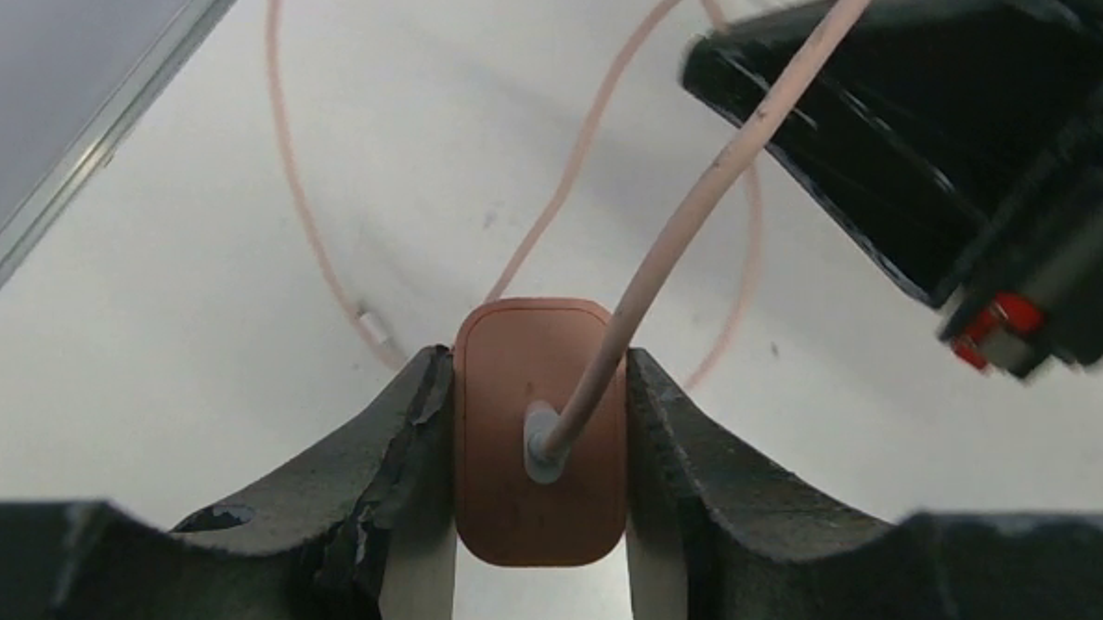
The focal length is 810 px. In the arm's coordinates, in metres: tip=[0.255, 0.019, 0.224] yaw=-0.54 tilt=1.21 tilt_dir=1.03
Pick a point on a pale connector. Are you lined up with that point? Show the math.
Pale connector: at (543, 439)
Going straight down, the gripper lands at: (544, 369)
Gap right in the image ≈ 0.000 m
Gap up in the image ≈ -0.015 m
Image right, in the arm's axes = (cos(yaw), sin(yaw)) = (cos(-0.54), sin(-0.54)) = (0.858, -0.514)
Image up, in the arm's axes = (-sin(yaw), cos(yaw)) = (0.514, 0.858)
Move = gap right × image right + gap up × image up = 0.000 × (0.858, -0.514) + (-0.015) × (0.514, 0.858) = (-0.008, -0.013) m
Target = tip + move = (0.255, 0.019) + (-0.008, -0.013) = (0.247, 0.006) m
Distance to move = √((-0.008)² + (-0.013)²) = 0.015 m
Lined up (within 0.02 m)? 0.015 < 0.02, so yes
